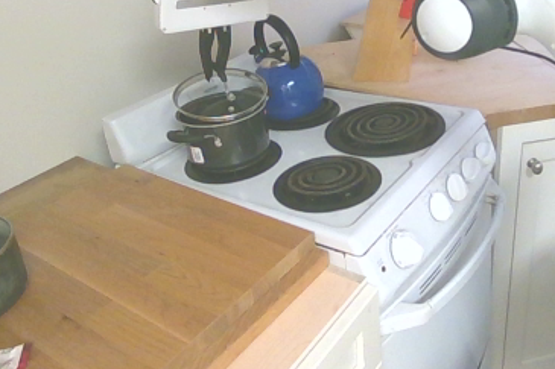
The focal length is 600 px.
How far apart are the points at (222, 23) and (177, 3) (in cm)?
8.7
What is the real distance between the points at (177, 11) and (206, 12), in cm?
4.9
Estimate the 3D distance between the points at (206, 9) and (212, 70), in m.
0.113
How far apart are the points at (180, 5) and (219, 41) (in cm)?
9.9
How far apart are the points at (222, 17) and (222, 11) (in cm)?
1.1
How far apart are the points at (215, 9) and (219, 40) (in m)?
0.058
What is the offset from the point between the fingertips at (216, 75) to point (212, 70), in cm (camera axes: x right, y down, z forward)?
-0.4, -0.7, -2.0
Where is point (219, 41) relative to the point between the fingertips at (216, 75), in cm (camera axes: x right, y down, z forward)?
1.1, -5.7, -3.3
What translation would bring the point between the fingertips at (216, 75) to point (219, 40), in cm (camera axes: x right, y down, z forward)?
1.2, -5.9, -3.4
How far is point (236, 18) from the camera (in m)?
1.047
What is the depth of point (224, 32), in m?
1.053
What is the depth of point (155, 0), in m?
0.980
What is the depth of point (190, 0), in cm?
99.7
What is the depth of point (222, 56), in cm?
106.9
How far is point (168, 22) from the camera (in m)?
0.988
